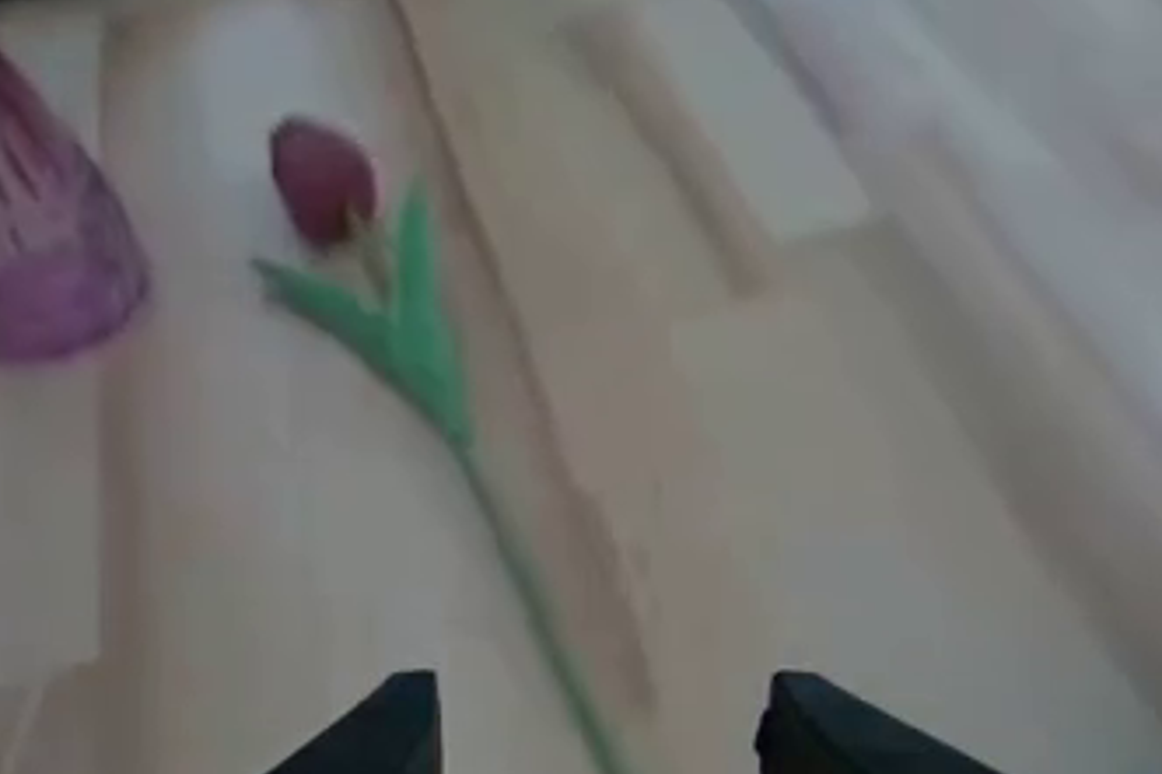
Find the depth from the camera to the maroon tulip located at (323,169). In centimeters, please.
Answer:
39.1
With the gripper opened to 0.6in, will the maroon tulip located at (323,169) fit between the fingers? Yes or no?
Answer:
No.
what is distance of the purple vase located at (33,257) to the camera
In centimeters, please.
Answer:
36.0
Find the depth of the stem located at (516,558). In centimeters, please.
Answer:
31.0
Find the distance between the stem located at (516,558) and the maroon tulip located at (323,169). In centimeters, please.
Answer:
16.7
